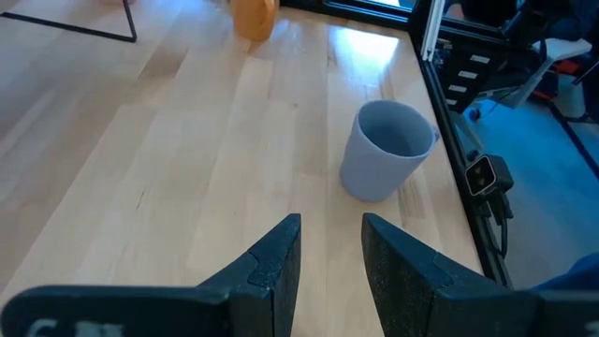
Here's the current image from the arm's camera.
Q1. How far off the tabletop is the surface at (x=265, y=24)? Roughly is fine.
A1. 4 cm

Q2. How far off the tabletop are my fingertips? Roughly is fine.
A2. 21 cm

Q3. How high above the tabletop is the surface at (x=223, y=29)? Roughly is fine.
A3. 0 cm

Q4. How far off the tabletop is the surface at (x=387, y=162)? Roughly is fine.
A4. 8 cm

